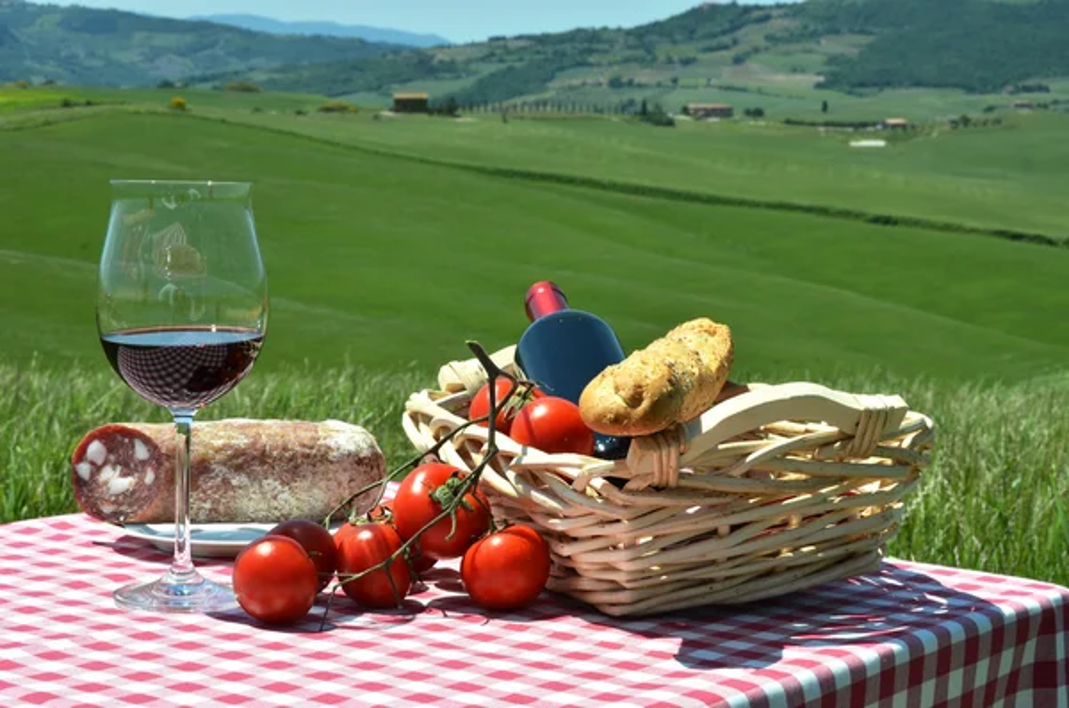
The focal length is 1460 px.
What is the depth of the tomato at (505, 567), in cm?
210.0
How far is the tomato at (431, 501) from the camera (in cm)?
217.0
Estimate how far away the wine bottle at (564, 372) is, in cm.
246.1
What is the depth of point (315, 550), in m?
2.129
